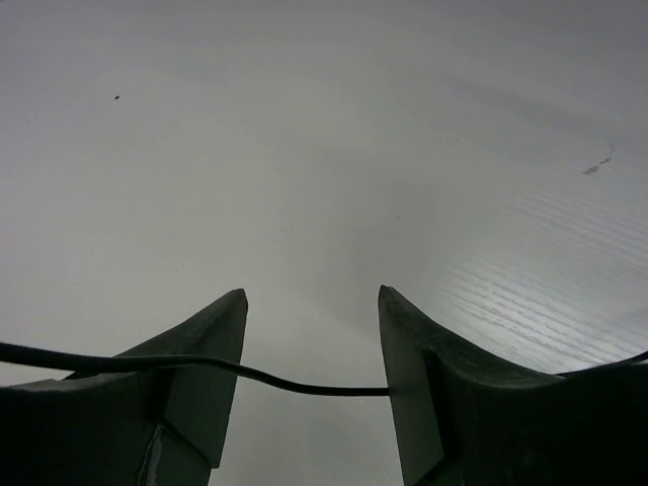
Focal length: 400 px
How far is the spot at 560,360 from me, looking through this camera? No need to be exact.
about 219 millimetres

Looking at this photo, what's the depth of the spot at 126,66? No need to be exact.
about 383 millimetres

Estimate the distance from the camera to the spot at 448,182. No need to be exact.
about 266 millimetres

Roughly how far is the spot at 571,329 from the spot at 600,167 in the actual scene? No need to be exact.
about 103 millimetres

